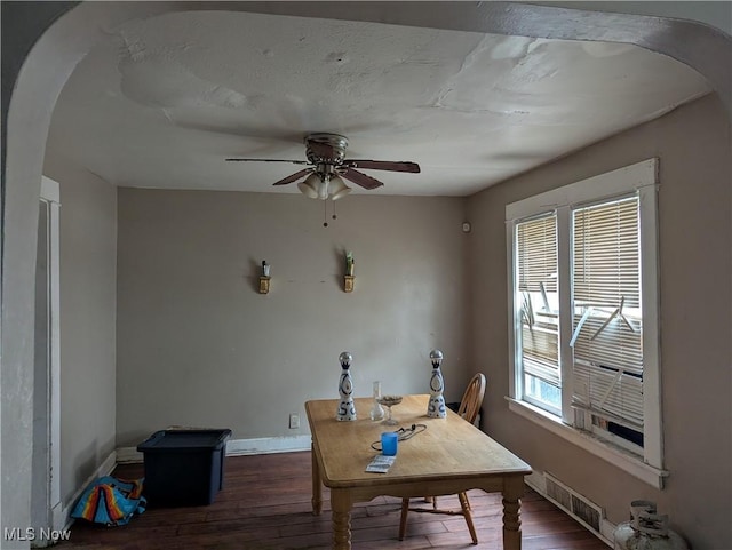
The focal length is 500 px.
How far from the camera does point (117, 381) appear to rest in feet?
13.7

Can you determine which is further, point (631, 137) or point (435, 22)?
point (631, 137)

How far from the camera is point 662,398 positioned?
2.39 metres

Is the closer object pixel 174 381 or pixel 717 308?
pixel 717 308

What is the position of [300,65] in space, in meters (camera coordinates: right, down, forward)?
(-0.24, -0.76, 1.83)

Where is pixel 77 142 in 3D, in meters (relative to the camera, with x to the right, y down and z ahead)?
(-1.64, -0.75, 2.84)

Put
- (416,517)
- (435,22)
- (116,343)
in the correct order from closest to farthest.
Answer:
(435,22) → (416,517) → (116,343)

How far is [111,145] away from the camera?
9.60 ft

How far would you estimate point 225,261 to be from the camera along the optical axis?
436cm

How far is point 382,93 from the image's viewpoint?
6.89ft

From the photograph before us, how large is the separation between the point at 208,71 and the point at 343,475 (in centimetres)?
165

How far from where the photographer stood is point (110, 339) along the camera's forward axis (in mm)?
4051

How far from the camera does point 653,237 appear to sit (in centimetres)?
242

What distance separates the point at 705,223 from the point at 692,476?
1121 mm

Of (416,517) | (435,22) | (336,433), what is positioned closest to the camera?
(435,22)

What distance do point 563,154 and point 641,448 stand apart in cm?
174

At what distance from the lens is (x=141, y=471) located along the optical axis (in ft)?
12.9

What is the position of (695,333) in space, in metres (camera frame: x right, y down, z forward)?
(1.46, 0.26, 2.21)

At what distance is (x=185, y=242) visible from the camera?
4301 mm

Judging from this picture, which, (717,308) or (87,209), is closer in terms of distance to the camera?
(717,308)

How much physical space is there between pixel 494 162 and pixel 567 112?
1.04 meters

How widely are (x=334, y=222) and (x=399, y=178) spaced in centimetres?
87

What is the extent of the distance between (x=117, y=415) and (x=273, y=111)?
314 cm
